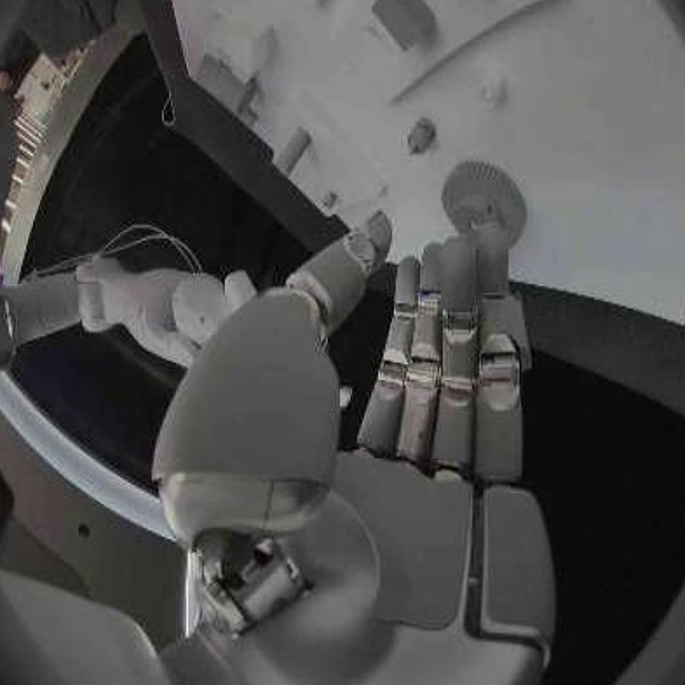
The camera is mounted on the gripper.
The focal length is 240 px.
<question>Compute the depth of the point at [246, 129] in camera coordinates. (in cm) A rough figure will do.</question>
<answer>27</answer>
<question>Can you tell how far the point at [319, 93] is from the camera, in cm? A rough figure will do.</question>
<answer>14</answer>
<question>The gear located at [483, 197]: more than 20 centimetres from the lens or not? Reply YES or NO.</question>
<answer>NO</answer>
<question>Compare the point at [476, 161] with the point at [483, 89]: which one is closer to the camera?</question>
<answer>point at [483, 89]</answer>
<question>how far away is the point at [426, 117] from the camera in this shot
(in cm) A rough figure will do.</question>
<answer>11</answer>
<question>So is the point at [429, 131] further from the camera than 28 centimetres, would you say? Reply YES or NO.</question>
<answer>NO</answer>
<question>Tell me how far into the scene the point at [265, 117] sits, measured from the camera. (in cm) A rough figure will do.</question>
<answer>21</answer>
